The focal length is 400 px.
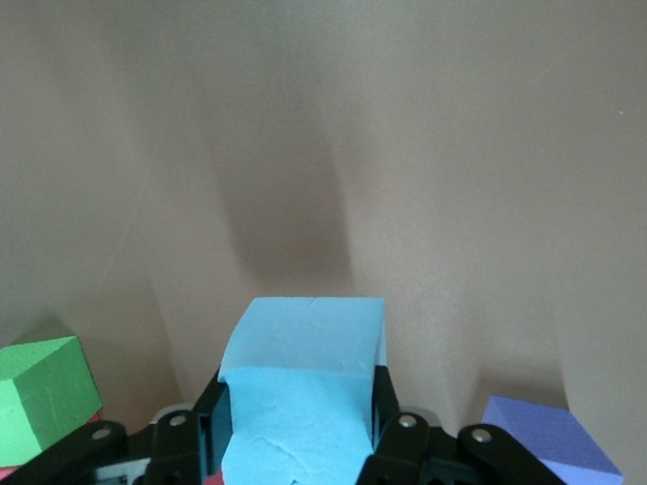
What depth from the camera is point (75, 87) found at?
0.844 ft

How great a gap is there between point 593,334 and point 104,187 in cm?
35.0

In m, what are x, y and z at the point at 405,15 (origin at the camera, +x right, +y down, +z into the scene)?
(0.048, -0.133, 0.234)

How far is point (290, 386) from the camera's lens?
13.1cm

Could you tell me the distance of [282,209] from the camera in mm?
266

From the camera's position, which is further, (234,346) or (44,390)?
(44,390)

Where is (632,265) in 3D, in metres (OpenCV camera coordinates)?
(0.203, 0.015, 0.258)

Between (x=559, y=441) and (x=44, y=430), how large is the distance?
33.3cm

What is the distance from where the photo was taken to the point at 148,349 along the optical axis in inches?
11.76

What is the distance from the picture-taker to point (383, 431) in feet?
0.36

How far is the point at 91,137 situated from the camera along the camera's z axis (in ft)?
0.87

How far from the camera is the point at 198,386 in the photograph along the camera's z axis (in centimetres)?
30.3

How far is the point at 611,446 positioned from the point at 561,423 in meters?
0.06

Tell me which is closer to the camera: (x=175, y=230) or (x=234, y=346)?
(x=234, y=346)

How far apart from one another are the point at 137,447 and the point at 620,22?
0.31 m

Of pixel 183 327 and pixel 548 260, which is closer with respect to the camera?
pixel 548 260

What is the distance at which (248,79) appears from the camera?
24.9 cm
